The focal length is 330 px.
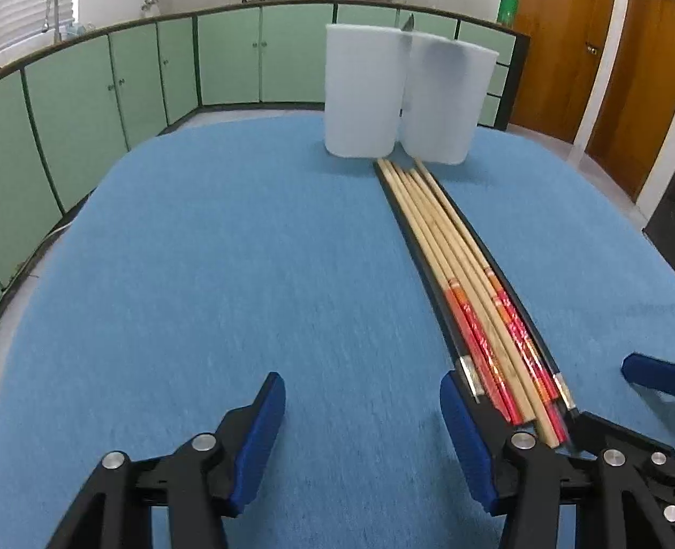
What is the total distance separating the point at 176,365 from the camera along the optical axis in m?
0.132

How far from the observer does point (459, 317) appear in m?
0.151

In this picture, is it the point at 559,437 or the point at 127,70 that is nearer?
the point at 559,437

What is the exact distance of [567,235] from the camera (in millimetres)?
222

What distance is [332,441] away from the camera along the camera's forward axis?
0.371 feet

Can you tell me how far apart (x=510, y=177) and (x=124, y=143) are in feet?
5.406

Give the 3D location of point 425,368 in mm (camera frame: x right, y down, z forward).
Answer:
(38, 41, 137)

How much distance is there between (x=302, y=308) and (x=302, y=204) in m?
0.093

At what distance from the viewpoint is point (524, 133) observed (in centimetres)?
207.7

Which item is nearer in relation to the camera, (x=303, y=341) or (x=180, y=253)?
(x=303, y=341)

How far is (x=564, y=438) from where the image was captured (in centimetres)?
10.3

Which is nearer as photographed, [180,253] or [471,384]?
[471,384]

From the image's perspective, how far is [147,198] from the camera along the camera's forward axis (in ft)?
0.758

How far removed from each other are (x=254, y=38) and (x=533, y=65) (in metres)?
2.028

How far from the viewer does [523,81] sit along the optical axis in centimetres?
193.7

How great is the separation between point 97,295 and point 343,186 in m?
0.188

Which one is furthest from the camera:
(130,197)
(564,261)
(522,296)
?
(130,197)

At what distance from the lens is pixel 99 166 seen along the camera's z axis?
3.708 feet

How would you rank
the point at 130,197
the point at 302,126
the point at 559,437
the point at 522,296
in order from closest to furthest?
1. the point at 559,437
2. the point at 522,296
3. the point at 130,197
4. the point at 302,126

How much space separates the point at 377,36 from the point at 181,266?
20.9 cm

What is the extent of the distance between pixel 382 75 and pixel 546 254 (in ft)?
0.605

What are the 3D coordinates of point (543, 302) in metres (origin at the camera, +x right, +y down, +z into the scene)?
(0.122, 0.016, 0.167)

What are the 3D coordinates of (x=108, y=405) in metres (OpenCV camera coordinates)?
(-0.105, 0.057, 0.114)
